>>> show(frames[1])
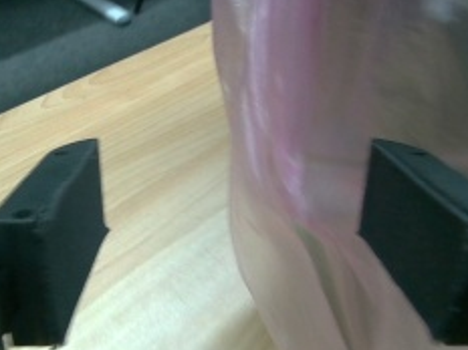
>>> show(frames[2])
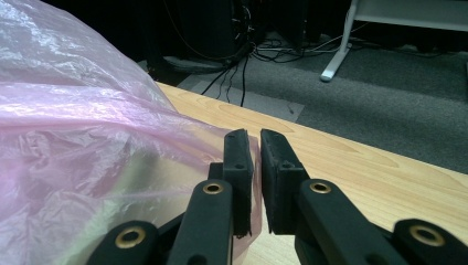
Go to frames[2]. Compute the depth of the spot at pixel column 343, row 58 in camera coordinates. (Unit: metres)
Approx. 1.632 m
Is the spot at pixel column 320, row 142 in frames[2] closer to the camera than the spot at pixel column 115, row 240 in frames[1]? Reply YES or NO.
NO
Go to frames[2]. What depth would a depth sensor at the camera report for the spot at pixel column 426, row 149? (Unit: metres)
Approx. 1.103 m
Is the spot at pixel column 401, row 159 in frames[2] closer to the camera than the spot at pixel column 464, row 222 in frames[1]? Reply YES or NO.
NO
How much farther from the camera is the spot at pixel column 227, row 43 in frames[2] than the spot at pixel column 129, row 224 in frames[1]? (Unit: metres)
1.280 m
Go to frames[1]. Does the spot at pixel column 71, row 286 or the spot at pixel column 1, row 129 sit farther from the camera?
The spot at pixel column 1, row 129
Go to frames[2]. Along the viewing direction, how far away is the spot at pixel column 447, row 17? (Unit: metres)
Approx. 1.334 m
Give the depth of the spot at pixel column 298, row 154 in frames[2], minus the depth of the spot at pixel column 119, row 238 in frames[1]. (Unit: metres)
0.069 m
